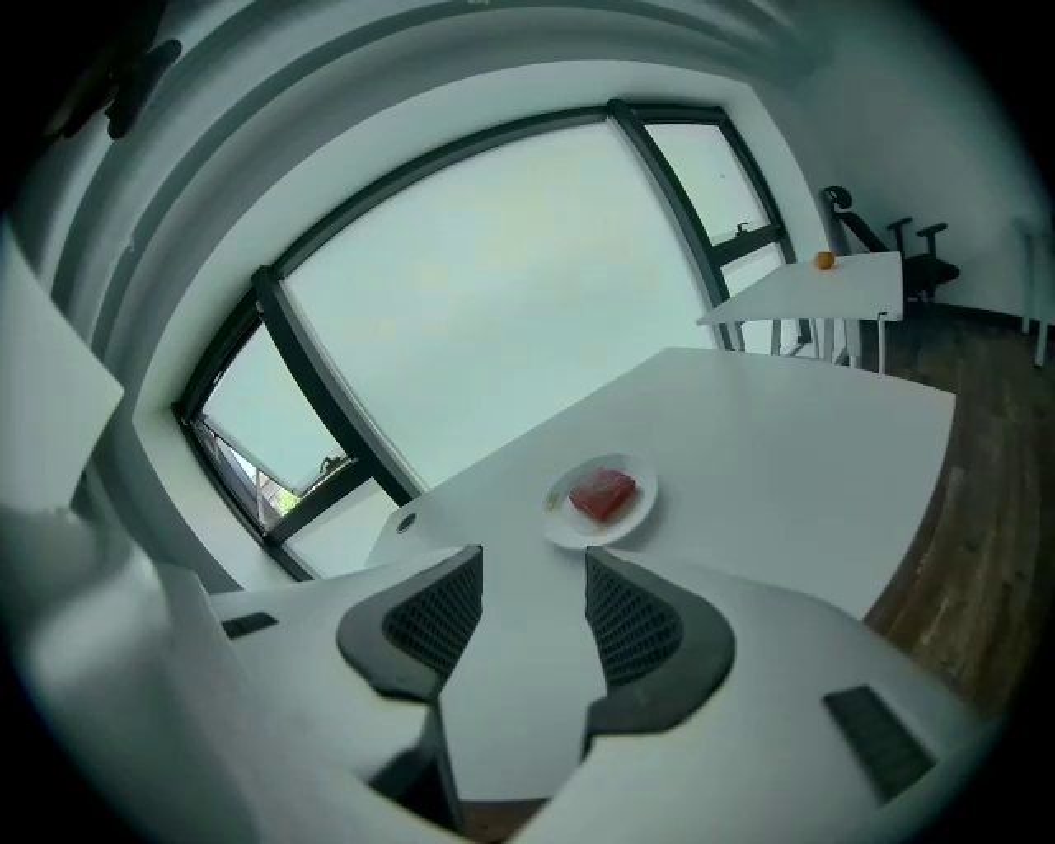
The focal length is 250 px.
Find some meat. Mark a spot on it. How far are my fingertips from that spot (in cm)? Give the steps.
Where the fingertips would meet: at (515, 540), depth ≈ 10.7 cm
Meat: at (605, 493), depth ≈ 26.3 cm
Ahead = object depth − fingertip depth = 26.3 − 10.7 = 15.6 cm
Right of the fingertips ≈ 8.9 cm
Down from the fingertips ≈ 2.4 cm
Straight-line distance = √(ahead² + right² + down²) = √(15.6² + 8.9² + 2.4²) = 18.1 cm
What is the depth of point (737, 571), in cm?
13.7
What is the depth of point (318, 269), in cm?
67.8
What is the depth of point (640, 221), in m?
0.82
